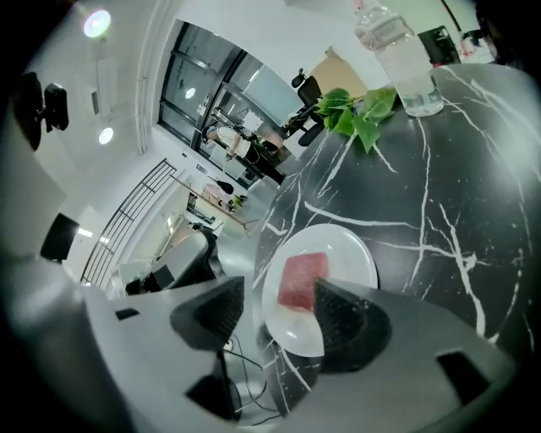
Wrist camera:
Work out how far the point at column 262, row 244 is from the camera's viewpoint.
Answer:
29 cm
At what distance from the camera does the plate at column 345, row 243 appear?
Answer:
13 cm
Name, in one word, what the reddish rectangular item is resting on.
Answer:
Plate
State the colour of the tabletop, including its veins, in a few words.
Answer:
Black with white veins
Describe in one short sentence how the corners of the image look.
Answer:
The corners are darkened by the wide-angle lens.
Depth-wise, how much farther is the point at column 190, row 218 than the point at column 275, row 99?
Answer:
236 cm
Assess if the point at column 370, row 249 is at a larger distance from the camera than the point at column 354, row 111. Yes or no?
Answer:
No
